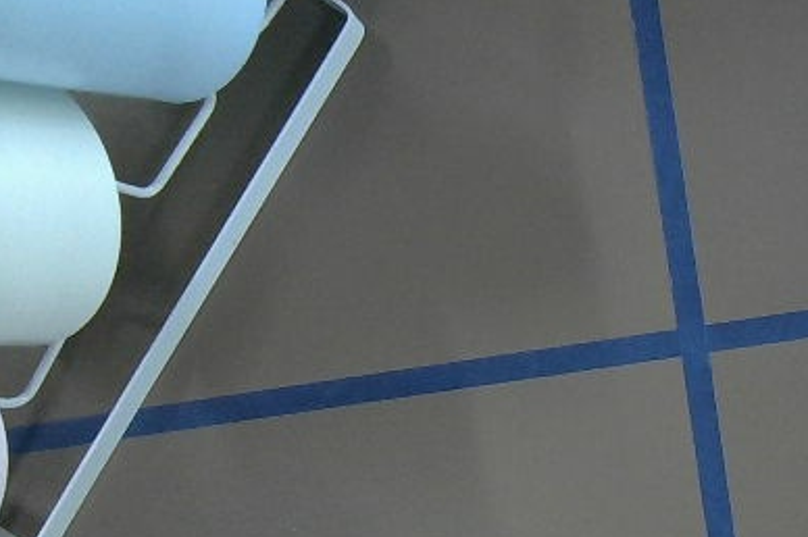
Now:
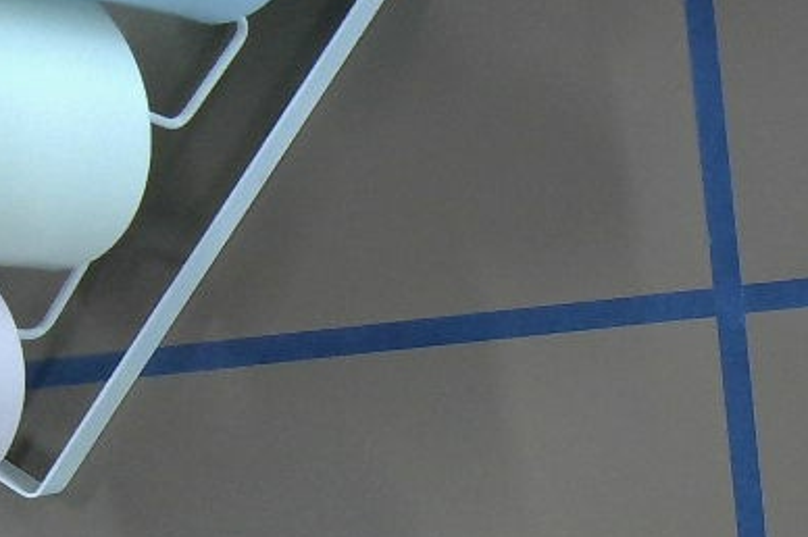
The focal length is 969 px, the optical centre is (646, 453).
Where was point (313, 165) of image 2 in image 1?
[284, 226]
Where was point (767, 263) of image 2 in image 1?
[729, 302]
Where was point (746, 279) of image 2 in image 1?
[709, 319]
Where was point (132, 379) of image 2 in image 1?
[115, 441]
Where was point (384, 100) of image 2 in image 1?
[350, 161]
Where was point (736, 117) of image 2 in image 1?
[692, 163]
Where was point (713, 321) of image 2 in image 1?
[678, 361]
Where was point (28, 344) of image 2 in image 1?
[11, 413]
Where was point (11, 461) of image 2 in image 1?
[2, 525]
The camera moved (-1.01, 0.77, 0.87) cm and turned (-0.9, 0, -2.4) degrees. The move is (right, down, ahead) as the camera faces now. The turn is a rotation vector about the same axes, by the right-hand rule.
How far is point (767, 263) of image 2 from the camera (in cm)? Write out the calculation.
Match in image 1: (729, 302)
Lens distortion: small
Without the rotation = (729, 302) rotated by (0.9, 0, 2.4) degrees = (736, 290)
Parallax in x = 736 − 767 = -31 px
Pixels from centre = 736 − 646 = 90 px
Depth = (focal length × move right − pixels from centre × move ahead) ÷ parallax = (969 × (-1.01) − 90 × 0.87) ÷ (-31) = (-978.69 − 78.3) ÷ (-31) = -1056.99 ÷ (-31) = 34.1 cm
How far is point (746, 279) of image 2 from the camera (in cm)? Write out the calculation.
Match in image 1: (709, 319)
Lens distortion: small
Without the rotation = (709, 319) rotated by (0.9, 0, 2.4) degrees = (715, 306)
Parallax in x = 715 − 746 = -31 px
Pixels from centre = 715 − 646 = 69 px
Depth = (focal length × move right − pixels from centre × move ahead) ÷ parallax = (969 × (-1.01) − 69 × 0.87) ÷ (-31) = (-978.69 − 60.03) ÷ (-31) = -1038.72 ÷ (-31) = 33.5 cm
